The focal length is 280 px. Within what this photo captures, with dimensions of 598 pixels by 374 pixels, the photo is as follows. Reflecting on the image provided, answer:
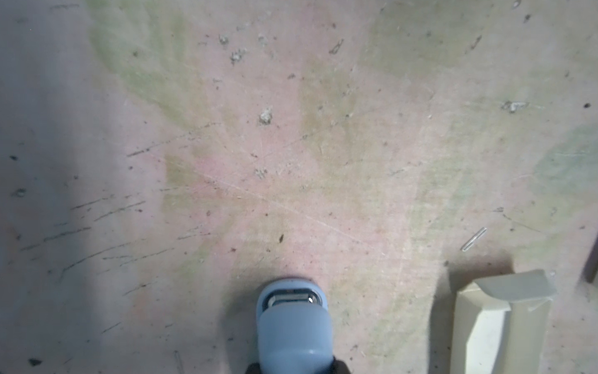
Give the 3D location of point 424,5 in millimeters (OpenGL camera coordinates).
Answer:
(41, 54, -96)

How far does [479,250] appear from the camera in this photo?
0.380ft

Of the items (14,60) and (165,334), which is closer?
(14,60)

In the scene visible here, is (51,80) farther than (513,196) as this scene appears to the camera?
No

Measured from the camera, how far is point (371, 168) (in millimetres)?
105

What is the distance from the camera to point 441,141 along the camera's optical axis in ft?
0.346

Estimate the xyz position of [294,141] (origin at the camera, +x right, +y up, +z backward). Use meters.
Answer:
(-0.002, 0.014, -0.100)

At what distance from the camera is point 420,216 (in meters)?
0.110

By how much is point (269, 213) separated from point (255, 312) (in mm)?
40

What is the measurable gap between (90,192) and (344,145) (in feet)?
0.295

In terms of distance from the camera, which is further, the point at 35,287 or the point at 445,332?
the point at 445,332

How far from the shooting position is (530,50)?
103 millimetres

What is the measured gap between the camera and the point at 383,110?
10.1 cm

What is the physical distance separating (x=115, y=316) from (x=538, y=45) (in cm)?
18.1

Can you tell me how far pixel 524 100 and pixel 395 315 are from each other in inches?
3.61

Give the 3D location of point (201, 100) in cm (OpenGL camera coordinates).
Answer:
(-3.2, 2.6, -9.4)

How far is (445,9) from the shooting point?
97 mm

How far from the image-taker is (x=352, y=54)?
97 mm

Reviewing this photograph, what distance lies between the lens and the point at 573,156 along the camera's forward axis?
11.2cm

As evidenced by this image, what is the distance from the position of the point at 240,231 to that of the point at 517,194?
11.0cm

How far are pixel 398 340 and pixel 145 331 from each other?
0.354 feet
